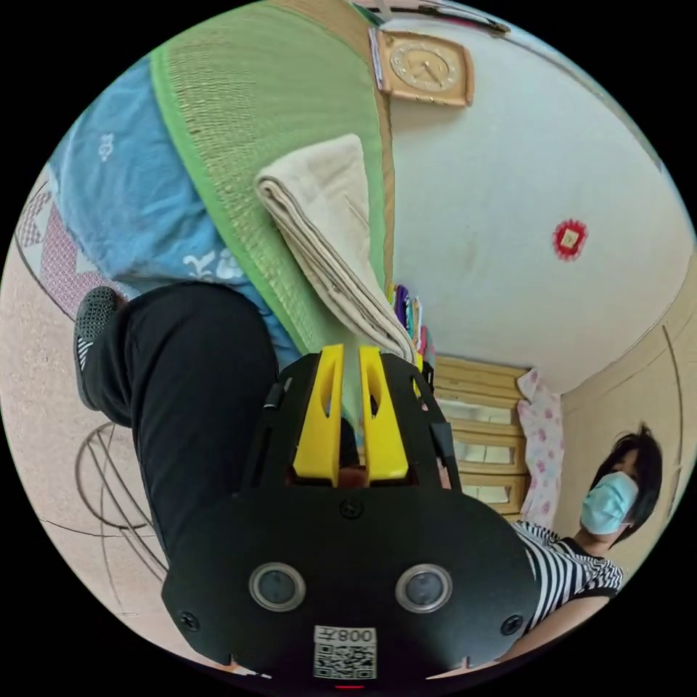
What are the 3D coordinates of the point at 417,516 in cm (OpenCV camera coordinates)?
(1.8, 4.4, 4.5)

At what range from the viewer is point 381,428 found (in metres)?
0.076

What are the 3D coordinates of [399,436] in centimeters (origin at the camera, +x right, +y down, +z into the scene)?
(1.8, 3.1, 7.3)

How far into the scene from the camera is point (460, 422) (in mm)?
2067

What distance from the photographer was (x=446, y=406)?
2.207 metres

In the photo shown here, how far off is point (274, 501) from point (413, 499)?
40mm

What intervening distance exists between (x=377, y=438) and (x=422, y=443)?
0.017m

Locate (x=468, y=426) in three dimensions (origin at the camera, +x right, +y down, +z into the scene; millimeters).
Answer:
(1304, 798, 2013)

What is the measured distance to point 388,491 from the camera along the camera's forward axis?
0.051 m

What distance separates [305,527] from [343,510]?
0.039 feet

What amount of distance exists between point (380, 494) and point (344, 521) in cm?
1.3

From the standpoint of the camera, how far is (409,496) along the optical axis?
0.162 ft

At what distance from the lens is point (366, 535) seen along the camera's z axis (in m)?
0.041

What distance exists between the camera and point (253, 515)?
44mm

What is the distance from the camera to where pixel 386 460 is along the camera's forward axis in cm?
6.5

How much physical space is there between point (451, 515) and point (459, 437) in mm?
2427

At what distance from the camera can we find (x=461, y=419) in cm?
208.4

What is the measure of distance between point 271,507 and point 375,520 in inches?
1.16
